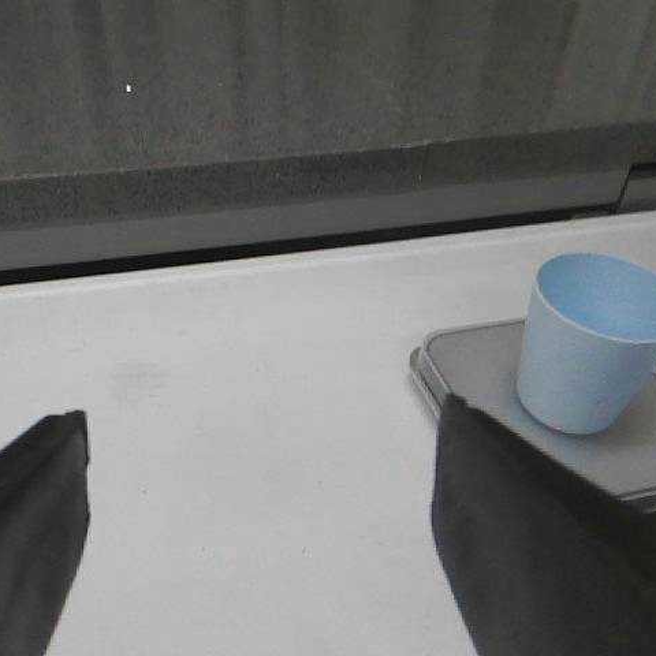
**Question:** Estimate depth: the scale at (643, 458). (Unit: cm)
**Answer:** It's 37.2cm away.

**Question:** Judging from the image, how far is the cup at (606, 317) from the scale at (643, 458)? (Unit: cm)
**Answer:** That's roughly 7.9cm.

